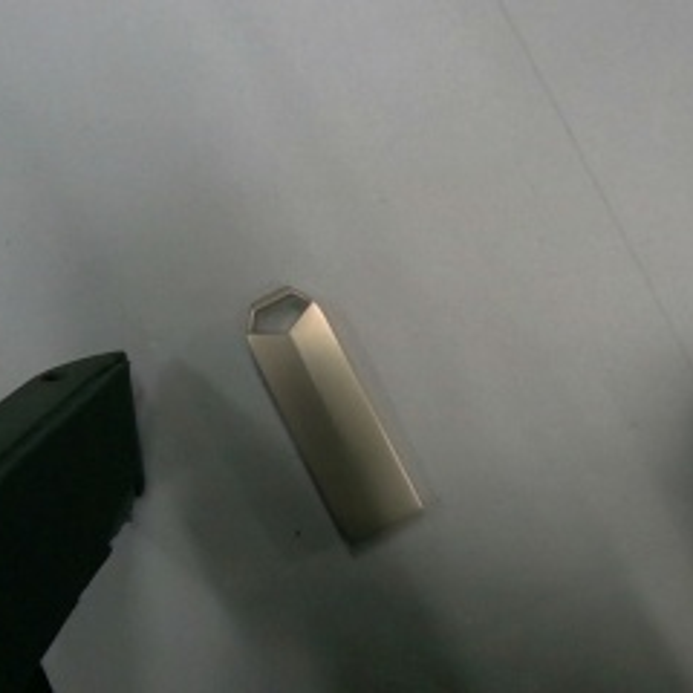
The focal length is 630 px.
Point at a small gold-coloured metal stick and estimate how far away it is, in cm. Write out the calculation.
Location: (333, 434)
Endpoints: (266, 296), (387, 529)
Span in pixels = √((387 − 266)² + (529 − 296)²) = 263 px
True span ≈ 4.0 cm
Depth = focal length × true span / span in pixels = 630 × 4.0 / 263 = 9.6 cm
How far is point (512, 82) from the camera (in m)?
0.100
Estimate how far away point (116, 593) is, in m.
0.096
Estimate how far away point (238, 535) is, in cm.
9.6
